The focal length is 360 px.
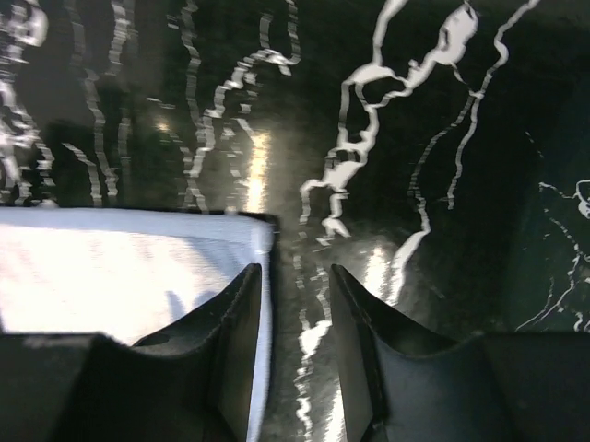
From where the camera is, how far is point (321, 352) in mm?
210

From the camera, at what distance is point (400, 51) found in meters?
0.147

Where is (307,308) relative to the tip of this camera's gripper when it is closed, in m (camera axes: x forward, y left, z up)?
(0.053, -0.007, -0.028)

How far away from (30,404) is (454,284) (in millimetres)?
173

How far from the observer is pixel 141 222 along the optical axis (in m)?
0.215

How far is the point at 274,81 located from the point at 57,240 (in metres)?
0.188

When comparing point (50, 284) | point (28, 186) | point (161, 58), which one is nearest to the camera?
point (161, 58)

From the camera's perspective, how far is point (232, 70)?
170 millimetres

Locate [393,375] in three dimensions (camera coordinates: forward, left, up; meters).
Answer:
(0.052, -0.014, -0.022)

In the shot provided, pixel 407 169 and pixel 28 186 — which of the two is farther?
pixel 28 186

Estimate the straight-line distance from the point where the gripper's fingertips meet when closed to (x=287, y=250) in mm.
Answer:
45

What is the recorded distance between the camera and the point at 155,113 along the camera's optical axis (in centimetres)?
19.0

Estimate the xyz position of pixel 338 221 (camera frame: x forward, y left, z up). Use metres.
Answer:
(0.180, -0.020, 0.002)

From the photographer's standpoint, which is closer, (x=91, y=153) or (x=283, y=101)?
(x=283, y=101)

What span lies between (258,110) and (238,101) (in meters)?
0.011

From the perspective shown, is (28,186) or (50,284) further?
(50,284)

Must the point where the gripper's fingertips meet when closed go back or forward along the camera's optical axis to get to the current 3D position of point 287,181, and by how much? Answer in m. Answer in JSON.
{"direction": "forward", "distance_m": 0.032}

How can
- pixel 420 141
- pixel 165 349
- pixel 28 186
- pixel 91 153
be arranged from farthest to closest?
pixel 28 186 > pixel 91 153 > pixel 420 141 > pixel 165 349

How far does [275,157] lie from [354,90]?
0.049m

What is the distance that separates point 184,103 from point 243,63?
38mm

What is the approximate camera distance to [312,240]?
0.615 ft

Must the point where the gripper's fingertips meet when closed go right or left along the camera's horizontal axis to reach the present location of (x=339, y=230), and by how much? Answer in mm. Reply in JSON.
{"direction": "right", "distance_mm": 22}

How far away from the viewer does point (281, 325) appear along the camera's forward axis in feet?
0.694

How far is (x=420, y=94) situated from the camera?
0.494ft

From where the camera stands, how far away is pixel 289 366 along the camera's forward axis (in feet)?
0.723

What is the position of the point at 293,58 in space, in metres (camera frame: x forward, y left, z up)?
(0.161, 0.002, 0.074)

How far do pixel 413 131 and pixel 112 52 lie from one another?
157mm
